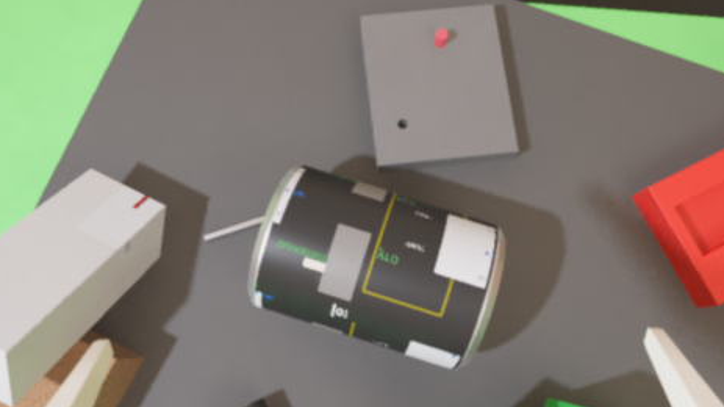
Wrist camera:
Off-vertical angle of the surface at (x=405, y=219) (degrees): 56°
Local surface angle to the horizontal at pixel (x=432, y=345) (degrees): 55°
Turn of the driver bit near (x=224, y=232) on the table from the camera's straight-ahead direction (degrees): 72°
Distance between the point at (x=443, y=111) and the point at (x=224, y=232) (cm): 14 cm
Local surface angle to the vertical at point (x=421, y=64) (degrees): 90°
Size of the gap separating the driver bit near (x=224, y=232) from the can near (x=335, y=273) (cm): 1 cm
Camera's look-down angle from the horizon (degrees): 77°
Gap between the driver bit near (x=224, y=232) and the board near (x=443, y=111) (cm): 7 cm
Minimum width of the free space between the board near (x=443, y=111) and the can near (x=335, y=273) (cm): 2 cm
